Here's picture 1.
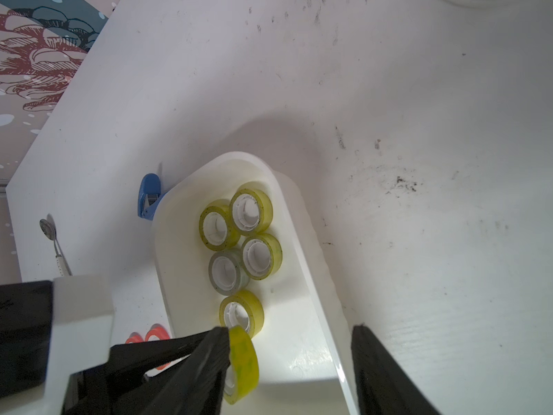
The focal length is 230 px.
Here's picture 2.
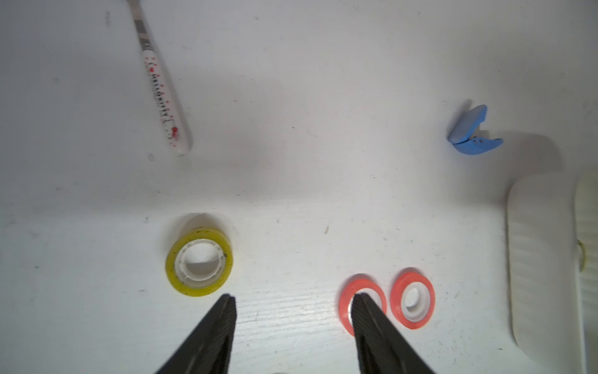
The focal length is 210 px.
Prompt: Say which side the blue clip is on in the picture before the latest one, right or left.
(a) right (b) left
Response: (b)

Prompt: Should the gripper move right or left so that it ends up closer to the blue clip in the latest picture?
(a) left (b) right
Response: (b)

